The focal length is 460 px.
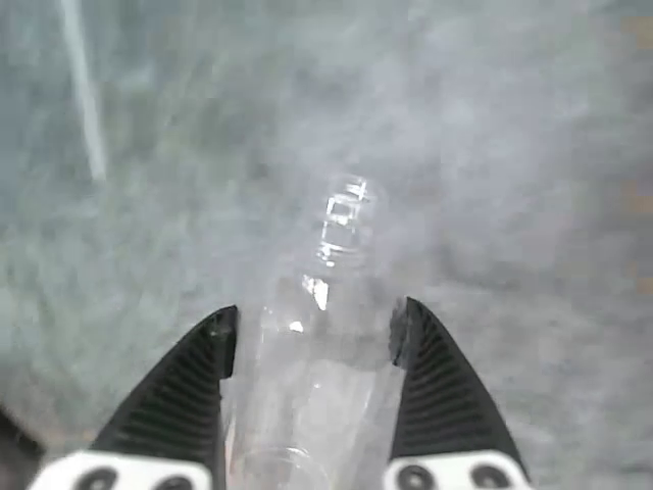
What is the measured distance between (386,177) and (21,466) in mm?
199

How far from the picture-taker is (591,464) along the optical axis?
0.640ft

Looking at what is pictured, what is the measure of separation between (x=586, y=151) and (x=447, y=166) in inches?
1.67

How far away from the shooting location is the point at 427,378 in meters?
0.105

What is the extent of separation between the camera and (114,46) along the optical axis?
0.128m

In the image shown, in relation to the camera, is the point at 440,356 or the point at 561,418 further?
the point at 561,418

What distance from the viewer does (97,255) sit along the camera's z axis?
154mm

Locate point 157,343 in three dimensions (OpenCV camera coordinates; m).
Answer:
(-0.059, 0.037, 0.168)

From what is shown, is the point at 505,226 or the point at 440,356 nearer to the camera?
the point at 440,356

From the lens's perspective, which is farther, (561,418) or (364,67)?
(561,418)

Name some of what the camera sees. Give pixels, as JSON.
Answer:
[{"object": "clear capless bottle", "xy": [329, 342]}]

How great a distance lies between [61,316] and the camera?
0.164 meters

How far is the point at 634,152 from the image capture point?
0.143 m

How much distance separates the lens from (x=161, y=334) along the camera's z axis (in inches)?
6.55

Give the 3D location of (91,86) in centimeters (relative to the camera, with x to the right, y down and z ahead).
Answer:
(-6.5, -4.4, 13.2)

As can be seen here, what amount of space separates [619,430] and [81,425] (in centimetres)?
21.7

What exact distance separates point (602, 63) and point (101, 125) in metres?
0.147

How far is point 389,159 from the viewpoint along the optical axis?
14.4cm
